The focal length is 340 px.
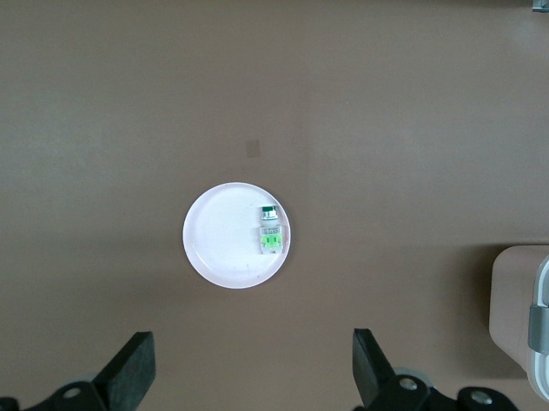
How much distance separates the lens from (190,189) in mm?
590

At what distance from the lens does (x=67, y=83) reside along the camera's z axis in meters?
0.575

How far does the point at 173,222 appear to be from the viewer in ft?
1.945

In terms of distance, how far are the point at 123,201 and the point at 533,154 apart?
736mm

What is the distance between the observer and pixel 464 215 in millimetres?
603

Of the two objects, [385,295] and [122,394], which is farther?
[385,295]

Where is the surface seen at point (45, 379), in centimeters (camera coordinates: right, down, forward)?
(-41.4, 31.6, 60.4)

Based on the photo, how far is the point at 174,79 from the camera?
57.9cm

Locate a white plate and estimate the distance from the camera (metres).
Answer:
(223,250), 0.593 metres

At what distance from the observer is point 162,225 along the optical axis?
0.593 metres

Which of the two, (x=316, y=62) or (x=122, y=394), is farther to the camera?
(x=316, y=62)

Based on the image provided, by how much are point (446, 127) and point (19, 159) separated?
0.747 metres

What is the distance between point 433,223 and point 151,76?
21.96 inches

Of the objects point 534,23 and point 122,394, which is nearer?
point 122,394

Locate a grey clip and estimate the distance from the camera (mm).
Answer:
[537,328], 460 mm

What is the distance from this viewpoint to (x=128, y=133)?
58.2 cm

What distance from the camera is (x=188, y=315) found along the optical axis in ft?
1.977

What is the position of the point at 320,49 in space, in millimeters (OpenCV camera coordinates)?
(80, -269, 581)

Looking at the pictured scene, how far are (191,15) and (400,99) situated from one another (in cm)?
38.8

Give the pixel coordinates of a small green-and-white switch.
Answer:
(270, 233)
